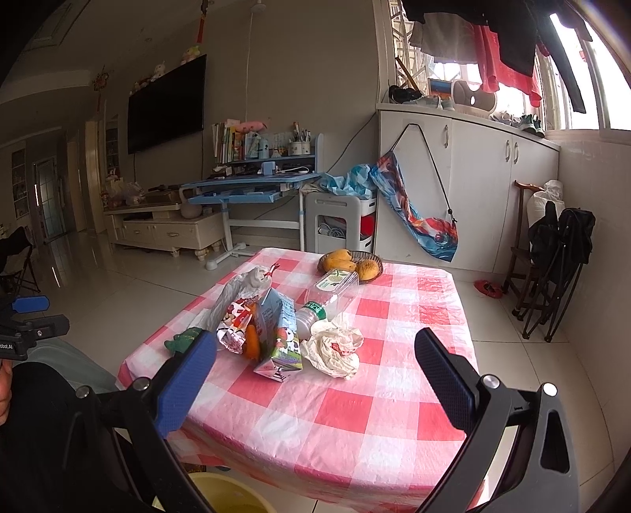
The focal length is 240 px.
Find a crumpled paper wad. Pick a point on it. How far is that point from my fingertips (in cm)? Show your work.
Where the fingertips would meet: pixel (317, 332), depth ≈ 12.9 cm
Crumpled paper wad: pixel (335, 347), depth ≈ 29.1 cm
Forward = object depth − fingertip depth = 29.1 − 12.9 = 16.2 cm
Right of the fingertips ≈ 2.4 cm
Down from the fingertips ≈ 6.7 cm
Straight-line distance = √(forward² + right² + down²) = √(16.2² + 2.4² + 6.7²) = 17.7 cm
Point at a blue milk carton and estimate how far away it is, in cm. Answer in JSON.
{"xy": [278, 336], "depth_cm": 26.8}
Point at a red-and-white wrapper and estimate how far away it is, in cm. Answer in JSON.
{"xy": [233, 320], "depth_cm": 28.6}
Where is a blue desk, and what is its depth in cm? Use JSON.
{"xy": [252, 190], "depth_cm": 118.8}
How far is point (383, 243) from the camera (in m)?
1.35
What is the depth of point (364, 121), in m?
1.29
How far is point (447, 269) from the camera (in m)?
1.31
